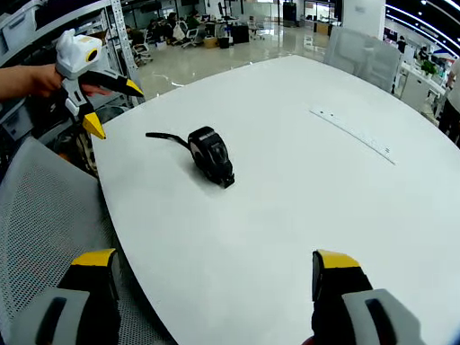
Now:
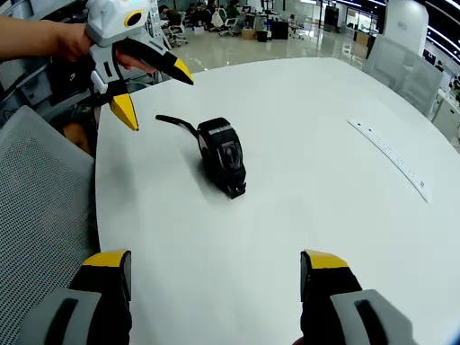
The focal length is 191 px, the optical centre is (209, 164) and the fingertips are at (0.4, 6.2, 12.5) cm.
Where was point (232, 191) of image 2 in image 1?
[224, 182]
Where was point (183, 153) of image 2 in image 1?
[176, 159]
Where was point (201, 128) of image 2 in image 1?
[192, 137]
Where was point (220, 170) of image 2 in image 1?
[213, 166]
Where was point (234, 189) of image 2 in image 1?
[226, 180]
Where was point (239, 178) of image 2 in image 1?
[227, 171]
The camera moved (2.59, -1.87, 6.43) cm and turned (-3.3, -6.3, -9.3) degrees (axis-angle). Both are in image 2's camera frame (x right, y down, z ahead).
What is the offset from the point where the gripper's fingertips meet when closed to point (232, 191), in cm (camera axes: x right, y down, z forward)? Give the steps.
In image 1: (224, 182)
Lens distortion: small
Corrected for the turn = (224, 182) rotated by (3.3, 6.3, 9.3) degrees = (243, 175)
Disparity in y = 175 − 191 = -16 px
Pixels from centre = 175 − 164 = 11 px
Depth = (focal length × move down − pixels from centre × move ahead) ÷ disparity = (191 × (-1.87) − 11 × 6.43) ÷ (-16) = (-357.17 − 70.73) ÷ (-16) = -427.9 ÷ (-16) = 26.7 cm
Right of the camera = (x − centre x) × depth ÷ focal length = (232 − 209) × 26.7 ÷ 191 = 3.2 cm
Down from the camera = (y − centre y) × depth ÷ focal length = (191 − 164) × 26.7 ÷ 191 = 3.8 cm
From the fingertips = (right, down, depth) − fingertips = (3.2, 3.8, 26.7) − (0.4, 6.2, 12.5) = (2.8, -2.4, 14.2) cm
Between the fingers? no
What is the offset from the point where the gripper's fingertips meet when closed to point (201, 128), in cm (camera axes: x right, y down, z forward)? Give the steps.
In image 1: (192, 137)
Lens distortion: small
Corrected for the turn = (192, 137) rotated by (3.3, 6.3, 9.3) degrees = (218, 125)
Disparity in x = 218 − 201 = 17 px
Pixels from centre = 218 − 209 = 9 px
Depth = (focal length × move right − pixels from centre × move ahead) ÷ disparity = (191 × 2.59 − 9 × 6.43) ÷ 17 = (494.69 − 57.87) ÷ 17 = 436.82 ÷ 17 = 25.7 cm
Right of the camera = (x − centre x) × depth ÷ focal length = (201 − 209) × 25.7 ÷ 191 = -1.1 cm
Down from the camera = (y − centre y) × depth ÷ focal length = (128 − 164) × 25.7 ÷ 191 = -4.8 cm
From the fingertips = (right, down, depth) − fingertips = (-1.1, -4.8, 25.7) − (0.4, 6.2, 12.5) = (-1.5, -11.0, 13.2) cm
Between the fingers? no
